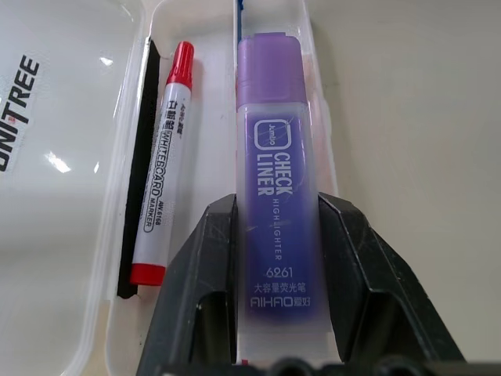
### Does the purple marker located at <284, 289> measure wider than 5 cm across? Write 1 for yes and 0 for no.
0

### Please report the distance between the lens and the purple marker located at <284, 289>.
That's 7.8 cm.

